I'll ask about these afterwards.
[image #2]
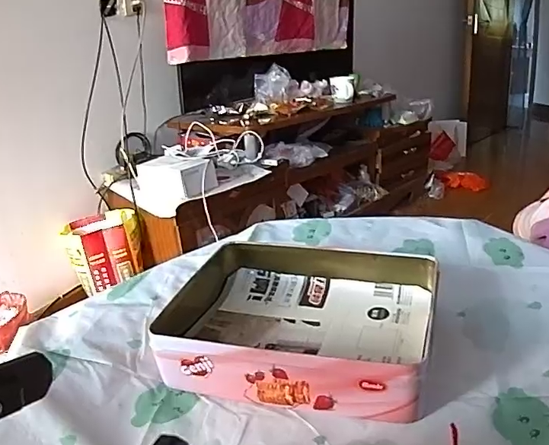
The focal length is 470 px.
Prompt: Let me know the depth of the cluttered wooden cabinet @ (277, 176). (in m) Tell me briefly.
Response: I'd estimate 1.54 m.

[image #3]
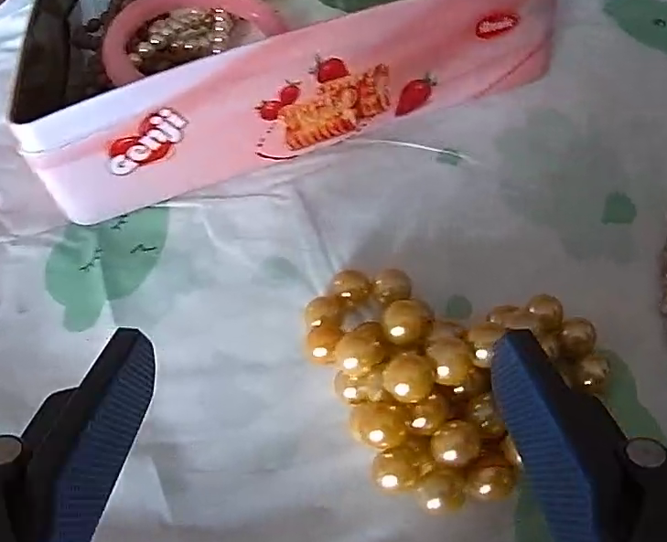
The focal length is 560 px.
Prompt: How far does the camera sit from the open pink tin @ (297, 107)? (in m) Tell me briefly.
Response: Close to 0.17 m.

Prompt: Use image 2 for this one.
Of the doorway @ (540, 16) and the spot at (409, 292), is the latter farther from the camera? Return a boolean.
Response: false

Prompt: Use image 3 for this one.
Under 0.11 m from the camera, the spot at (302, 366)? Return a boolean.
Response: false

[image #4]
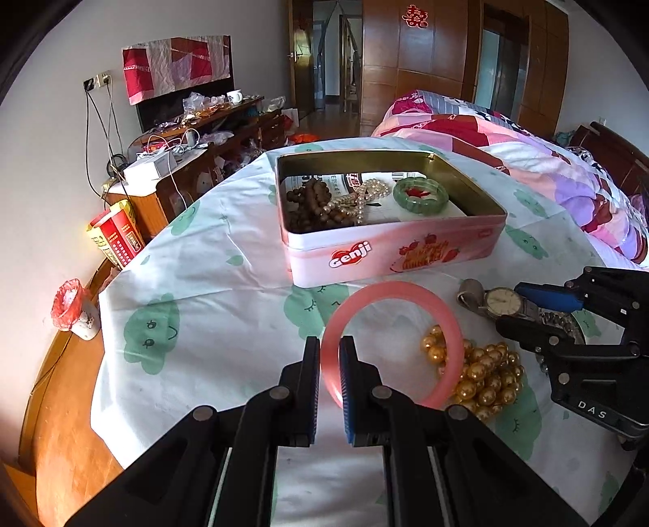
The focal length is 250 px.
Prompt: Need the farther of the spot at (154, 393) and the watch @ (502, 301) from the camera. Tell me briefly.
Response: My answer is the watch @ (502, 301).

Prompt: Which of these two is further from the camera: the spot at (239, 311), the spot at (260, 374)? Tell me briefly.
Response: The spot at (239, 311) lies farther out.

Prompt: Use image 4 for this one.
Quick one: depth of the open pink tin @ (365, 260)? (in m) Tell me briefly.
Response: 0.17 m.

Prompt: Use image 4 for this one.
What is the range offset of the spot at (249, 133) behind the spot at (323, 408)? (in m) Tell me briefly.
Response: The spot at (249, 133) is farther by 1.28 m.

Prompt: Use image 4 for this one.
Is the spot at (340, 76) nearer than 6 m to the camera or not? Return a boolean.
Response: true

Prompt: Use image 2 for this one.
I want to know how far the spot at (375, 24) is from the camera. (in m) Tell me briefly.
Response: Close to 2.31 m.

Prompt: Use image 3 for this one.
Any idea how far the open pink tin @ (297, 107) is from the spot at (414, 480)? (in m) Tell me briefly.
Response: Just about 0.12 m.

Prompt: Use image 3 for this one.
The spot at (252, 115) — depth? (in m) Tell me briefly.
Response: I'd say 0.17 m.

